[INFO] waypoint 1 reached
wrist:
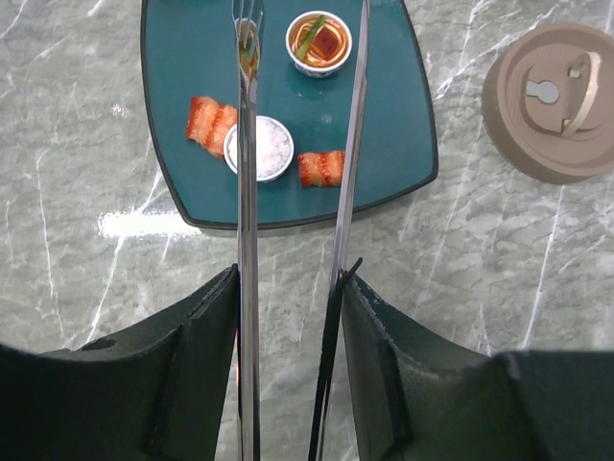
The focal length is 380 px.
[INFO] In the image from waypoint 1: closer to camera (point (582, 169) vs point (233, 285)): Point (233, 285)
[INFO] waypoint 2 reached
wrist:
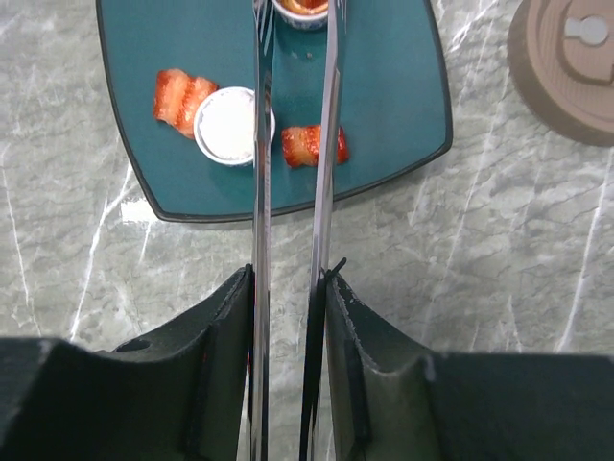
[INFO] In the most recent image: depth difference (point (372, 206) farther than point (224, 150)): 3.3 cm
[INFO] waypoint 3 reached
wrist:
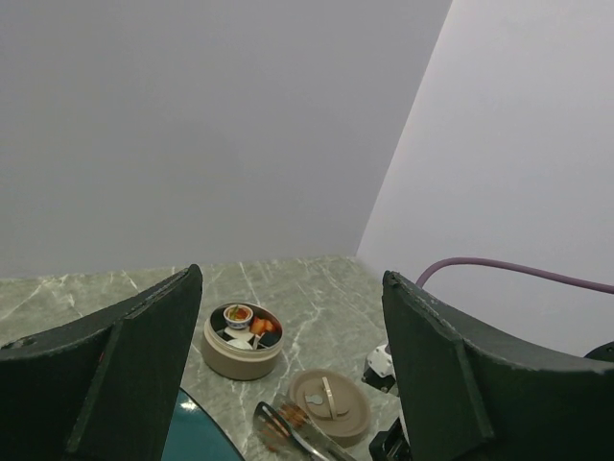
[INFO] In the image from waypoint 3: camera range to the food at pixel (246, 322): 54.9 cm
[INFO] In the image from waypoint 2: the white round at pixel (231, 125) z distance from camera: 19.3 cm
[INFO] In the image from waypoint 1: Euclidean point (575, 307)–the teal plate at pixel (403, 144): 17.2 cm
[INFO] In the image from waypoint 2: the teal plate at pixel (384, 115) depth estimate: 21.2 cm
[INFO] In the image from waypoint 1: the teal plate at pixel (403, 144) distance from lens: 25.2 cm
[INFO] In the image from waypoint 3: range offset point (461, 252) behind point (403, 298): 71.5 cm
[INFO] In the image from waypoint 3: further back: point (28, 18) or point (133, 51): Point (133, 51)
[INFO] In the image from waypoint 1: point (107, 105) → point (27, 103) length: 5.4 cm
